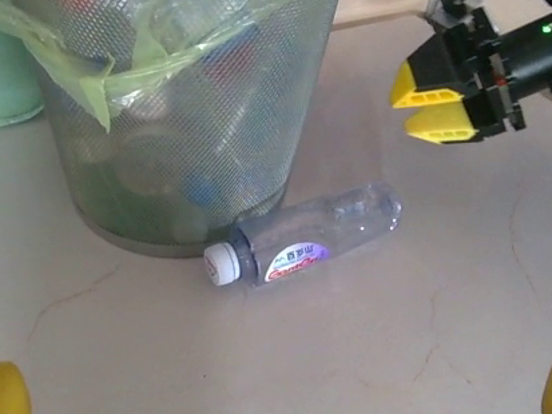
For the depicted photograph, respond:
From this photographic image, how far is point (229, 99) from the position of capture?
13.93 inches

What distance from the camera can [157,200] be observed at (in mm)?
413

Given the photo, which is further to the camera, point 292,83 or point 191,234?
point 191,234

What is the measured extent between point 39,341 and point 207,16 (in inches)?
10.44

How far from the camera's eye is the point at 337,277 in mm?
465

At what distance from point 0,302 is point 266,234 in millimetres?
212

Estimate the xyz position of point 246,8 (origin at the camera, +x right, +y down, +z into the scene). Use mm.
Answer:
(-16, -111, 291)

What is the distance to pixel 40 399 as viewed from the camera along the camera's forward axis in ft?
1.170

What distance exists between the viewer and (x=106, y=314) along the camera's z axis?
410 mm

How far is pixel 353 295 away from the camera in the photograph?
1.486ft

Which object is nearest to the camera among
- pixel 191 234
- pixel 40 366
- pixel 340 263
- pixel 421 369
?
pixel 40 366

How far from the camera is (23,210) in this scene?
472mm

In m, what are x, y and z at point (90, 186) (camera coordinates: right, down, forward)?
(-0.152, -0.017, 0.430)

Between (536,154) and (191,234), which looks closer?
(191,234)

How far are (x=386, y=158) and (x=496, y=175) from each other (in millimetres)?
128

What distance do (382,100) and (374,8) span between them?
26.4 centimetres

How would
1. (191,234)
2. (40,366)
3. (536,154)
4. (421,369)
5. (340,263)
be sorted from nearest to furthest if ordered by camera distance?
1. (40,366)
2. (421,369)
3. (191,234)
4. (340,263)
5. (536,154)

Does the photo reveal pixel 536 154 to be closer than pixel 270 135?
No

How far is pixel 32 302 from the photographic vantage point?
408mm

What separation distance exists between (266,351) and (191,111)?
7.46 inches

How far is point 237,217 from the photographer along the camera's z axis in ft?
1.478

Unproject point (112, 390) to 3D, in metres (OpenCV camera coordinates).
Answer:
(-0.114, 0.128, 0.368)

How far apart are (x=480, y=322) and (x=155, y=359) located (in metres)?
0.270
